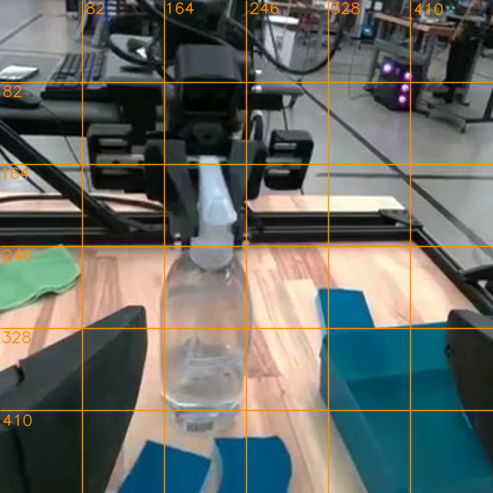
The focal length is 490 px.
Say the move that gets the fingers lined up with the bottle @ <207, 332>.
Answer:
Left: 1.9 inches; down: 5.9 inches.
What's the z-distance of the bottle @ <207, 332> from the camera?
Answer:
~15.4 inches.
